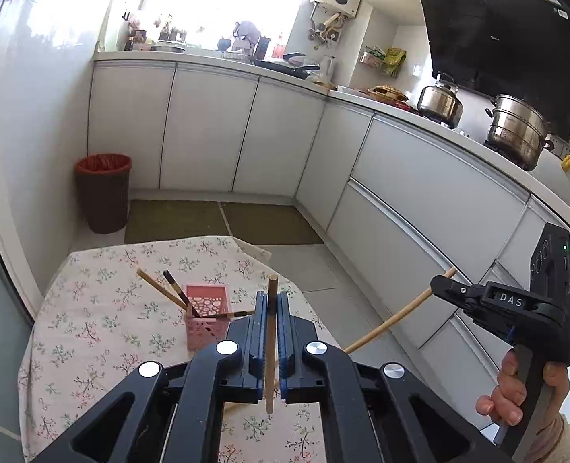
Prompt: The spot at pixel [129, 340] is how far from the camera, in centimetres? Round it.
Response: Approx. 34 cm

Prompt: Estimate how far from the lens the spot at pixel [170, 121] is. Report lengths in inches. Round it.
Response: Approx. 39 in

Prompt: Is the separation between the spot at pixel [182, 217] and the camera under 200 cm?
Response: Yes

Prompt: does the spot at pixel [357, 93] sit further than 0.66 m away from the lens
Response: Yes

